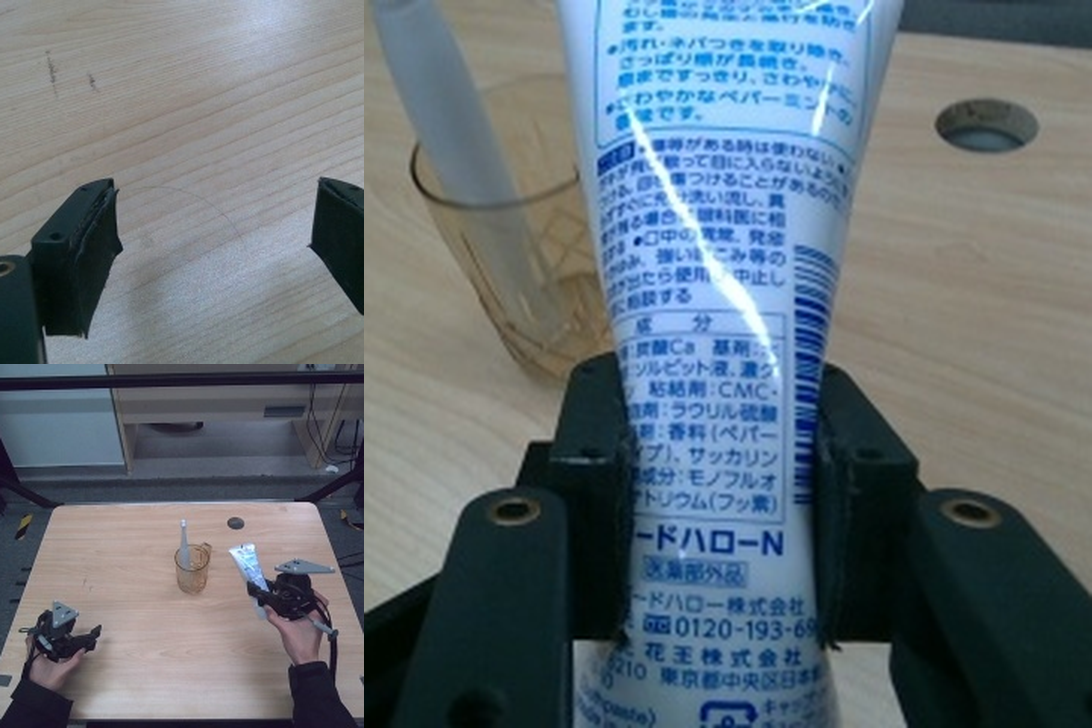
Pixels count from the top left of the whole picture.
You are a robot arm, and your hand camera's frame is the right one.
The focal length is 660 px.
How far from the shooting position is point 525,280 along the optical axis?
23.4 cm

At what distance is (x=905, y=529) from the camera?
0.077 metres

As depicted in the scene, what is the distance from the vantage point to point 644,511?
0.081 m

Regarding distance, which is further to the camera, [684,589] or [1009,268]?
[1009,268]

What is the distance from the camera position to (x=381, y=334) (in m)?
0.302

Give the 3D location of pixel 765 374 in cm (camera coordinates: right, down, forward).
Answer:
(0.4, 0.1, 8.3)

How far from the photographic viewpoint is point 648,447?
83mm

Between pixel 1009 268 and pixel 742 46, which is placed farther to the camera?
pixel 1009 268

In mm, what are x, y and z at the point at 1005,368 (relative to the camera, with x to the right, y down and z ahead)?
(106, 2, 268)

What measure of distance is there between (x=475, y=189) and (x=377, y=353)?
125 millimetres

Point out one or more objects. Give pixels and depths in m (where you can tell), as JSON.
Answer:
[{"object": "white toothbrush", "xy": [446, 138], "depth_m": 0.202}, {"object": "amber glass cup", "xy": [525, 255]}, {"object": "white toothpaste tube", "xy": [705, 255], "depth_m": 0.083}]

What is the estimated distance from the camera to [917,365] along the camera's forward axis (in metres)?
0.272

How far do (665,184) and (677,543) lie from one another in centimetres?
4.5

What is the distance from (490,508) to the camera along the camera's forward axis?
0.068m

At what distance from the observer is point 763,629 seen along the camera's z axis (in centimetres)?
7.9

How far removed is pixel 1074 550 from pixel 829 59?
195 millimetres

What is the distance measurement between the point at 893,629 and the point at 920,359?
0.670 ft

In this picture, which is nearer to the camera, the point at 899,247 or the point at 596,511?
the point at 596,511
